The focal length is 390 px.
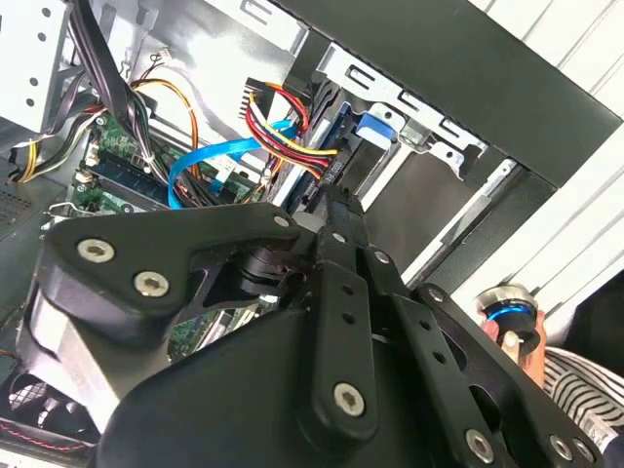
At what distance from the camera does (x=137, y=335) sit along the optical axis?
0.218ft

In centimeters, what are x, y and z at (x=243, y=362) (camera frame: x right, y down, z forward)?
(-1.2, 2.3, 6.9)

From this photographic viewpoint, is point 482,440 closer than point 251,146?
Yes

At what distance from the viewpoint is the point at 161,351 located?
0.07m

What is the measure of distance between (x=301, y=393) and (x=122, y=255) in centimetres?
4.1

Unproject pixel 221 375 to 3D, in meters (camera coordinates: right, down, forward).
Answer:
(-0.015, 0.024, 0.064)

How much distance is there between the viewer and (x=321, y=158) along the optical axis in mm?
186

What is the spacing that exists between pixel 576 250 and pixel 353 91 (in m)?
0.36

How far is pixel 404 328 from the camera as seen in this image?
0.298ft

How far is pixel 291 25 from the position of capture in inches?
5.72

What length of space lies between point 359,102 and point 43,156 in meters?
0.30

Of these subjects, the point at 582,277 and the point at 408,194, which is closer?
the point at 408,194

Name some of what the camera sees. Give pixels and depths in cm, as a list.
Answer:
- striped sleeve (576, 386): 67.1 cm

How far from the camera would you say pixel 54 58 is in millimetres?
161

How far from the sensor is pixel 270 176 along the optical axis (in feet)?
0.91

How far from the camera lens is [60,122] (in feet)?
0.81

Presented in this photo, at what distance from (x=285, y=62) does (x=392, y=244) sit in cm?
16.7

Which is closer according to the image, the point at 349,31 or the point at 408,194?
the point at 349,31
